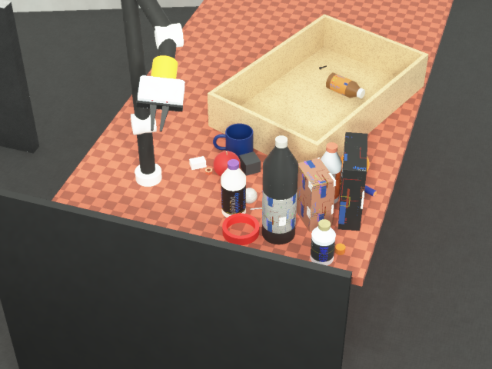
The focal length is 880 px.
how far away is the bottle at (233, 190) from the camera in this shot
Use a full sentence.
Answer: In camera coordinates, the bottle at (233, 190) has a depth of 2.30 meters.
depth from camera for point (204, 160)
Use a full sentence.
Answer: Seen from the camera, point (204, 160) lies at a depth of 2.52 meters.
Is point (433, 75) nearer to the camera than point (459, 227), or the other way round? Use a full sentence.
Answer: Between point (459, 227) and point (433, 75), the lens is nearest to point (459, 227).
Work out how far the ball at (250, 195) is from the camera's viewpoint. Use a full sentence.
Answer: Looking through the camera, the ball at (250, 195) is about 2.38 meters away.
